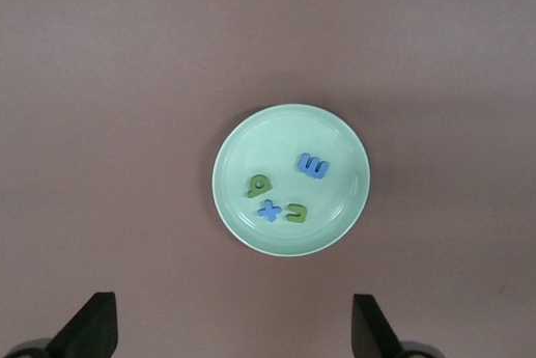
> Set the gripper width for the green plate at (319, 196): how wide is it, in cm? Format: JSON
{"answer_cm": 19.9}
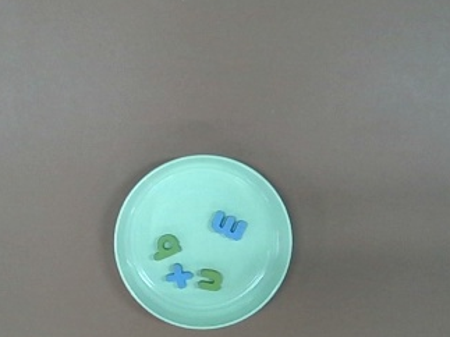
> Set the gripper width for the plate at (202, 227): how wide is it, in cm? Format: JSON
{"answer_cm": 19.9}
